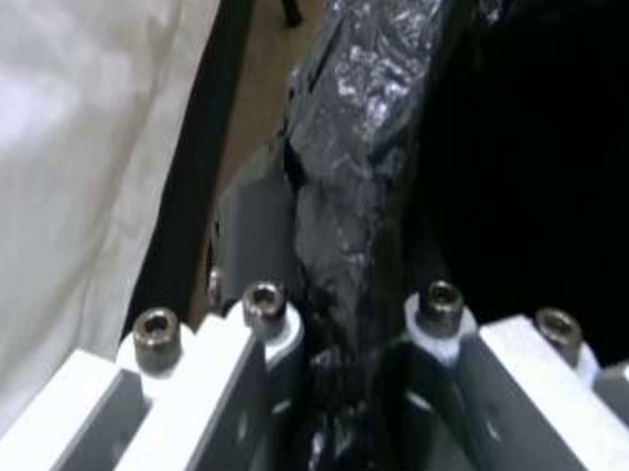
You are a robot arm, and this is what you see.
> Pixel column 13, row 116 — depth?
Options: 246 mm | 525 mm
246 mm
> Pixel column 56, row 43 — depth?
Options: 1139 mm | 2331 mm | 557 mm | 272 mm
272 mm
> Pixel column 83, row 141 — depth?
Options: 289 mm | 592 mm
289 mm
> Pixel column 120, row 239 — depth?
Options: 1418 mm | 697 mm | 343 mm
343 mm
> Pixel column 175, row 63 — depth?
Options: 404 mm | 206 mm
404 mm
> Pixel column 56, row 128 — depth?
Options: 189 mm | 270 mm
270 mm
